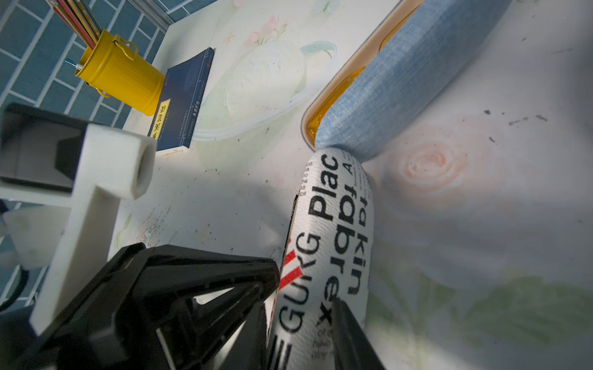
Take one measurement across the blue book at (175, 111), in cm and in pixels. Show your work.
Real span: about 18.8 cm
Opposite edges: (165, 153), (190, 58)
Span in the image = sqrt((190 - 165)^2 + (153 - 58)^2) = 98 px
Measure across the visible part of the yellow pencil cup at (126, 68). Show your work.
Real span: about 9.3 cm
Opposite edges: (111, 95), (137, 51)
Span in the image = sqrt((137 - 111)^2 + (95 - 51)^2) = 51 px
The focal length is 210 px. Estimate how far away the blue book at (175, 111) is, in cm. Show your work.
Distance from the camera = focal length * real span / span in the image = 210 * 18.8 / 98 = 40.3 cm
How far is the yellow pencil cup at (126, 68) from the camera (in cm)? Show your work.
Distance from the camera = focal length * real span / span in the image = 210 * 9.3 / 51 = 38.3 cm
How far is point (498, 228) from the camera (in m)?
0.13
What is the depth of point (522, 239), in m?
0.12
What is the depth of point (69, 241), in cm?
9.1
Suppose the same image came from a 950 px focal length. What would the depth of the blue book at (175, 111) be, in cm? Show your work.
Distance from the camera = focal length * real span / span in the image = 950 * 18.8 / 98 = 182.2 cm
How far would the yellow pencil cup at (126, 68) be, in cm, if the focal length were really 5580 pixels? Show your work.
Distance from the camera = focal length * real span / span in the image = 5580 * 9.3 / 51 = 1017.5 cm
